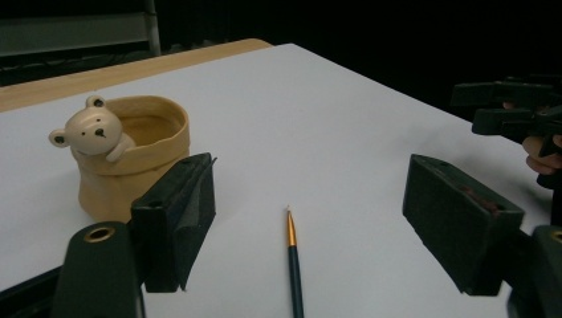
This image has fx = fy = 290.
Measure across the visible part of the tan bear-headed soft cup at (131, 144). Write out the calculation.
Physical size ≈ 10.0 cm
Opposite edges: (79, 201), (172, 101)
Size in pixels = √((172 - 79)² + (201 - 101)²) = 137 px
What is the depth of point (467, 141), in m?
0.411
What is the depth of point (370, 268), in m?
0.231
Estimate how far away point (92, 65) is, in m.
1.751
